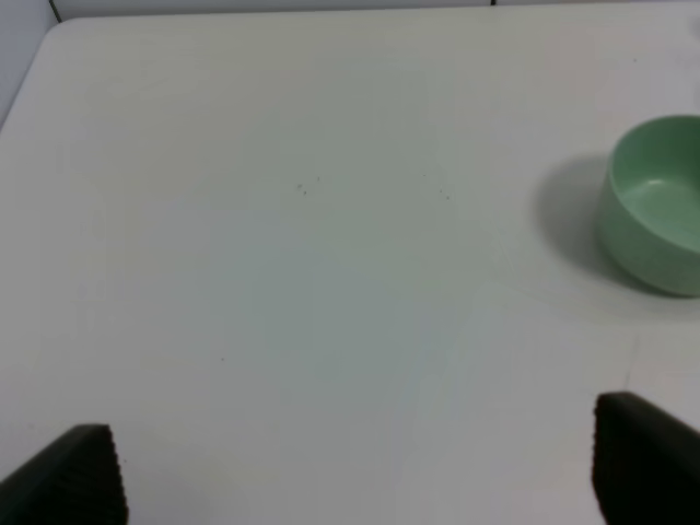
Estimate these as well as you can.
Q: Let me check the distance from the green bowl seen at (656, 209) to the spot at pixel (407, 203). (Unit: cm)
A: 16.5
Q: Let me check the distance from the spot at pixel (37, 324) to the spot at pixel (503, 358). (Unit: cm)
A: 27.8
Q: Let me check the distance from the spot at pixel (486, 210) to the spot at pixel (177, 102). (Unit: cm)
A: 25.8
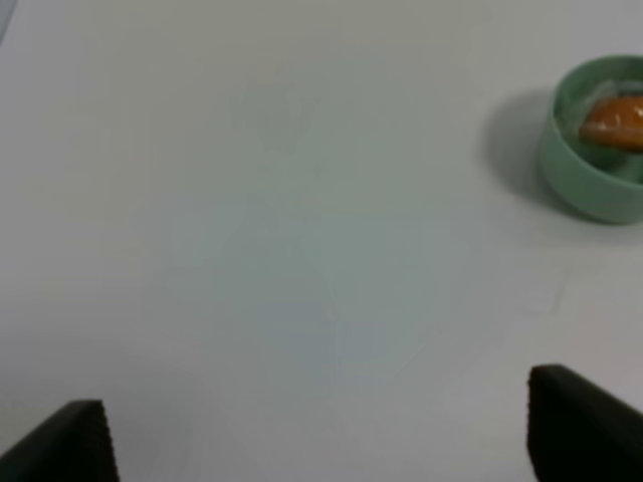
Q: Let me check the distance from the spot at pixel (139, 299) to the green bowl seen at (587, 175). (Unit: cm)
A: 29.6
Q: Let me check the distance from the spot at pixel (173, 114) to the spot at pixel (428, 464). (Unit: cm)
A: 31.5
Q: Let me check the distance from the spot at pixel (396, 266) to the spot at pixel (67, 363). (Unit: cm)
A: 21.3
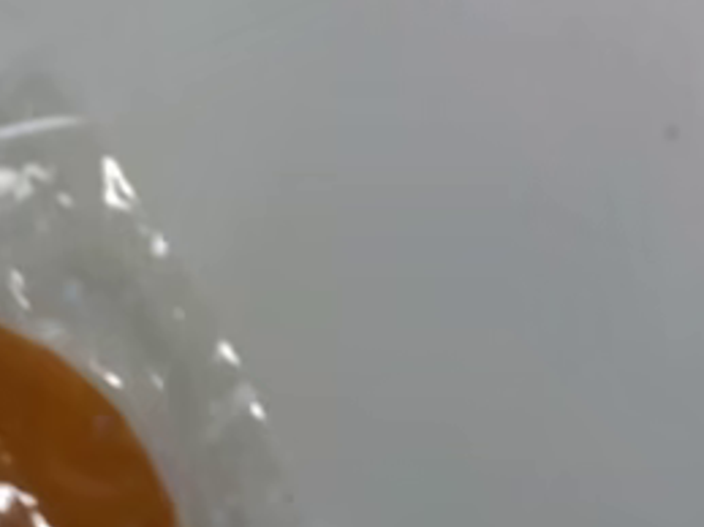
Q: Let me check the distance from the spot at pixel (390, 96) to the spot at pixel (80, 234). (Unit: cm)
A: 4.2
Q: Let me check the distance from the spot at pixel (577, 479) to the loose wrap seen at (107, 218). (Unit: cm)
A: 6.6
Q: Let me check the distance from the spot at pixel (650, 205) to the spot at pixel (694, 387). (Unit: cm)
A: 2.3
